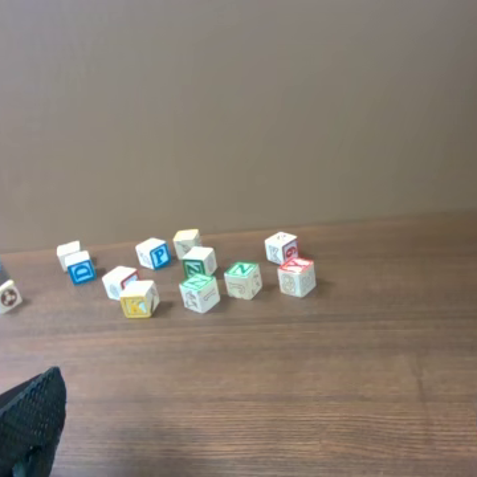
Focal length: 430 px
Euclidean distance, fingertips → the bird cube @ (199, 289), in cm? Just the number. Answer: 37.1
Suppose you drive the end effector forward by 21 centimeters. Would you still come up short of the large white cube @ (199, 260)? Yes or no? Answer: Yes.
Is the large white cube @ (199, 260) left or right of the robot hand? Answer: left
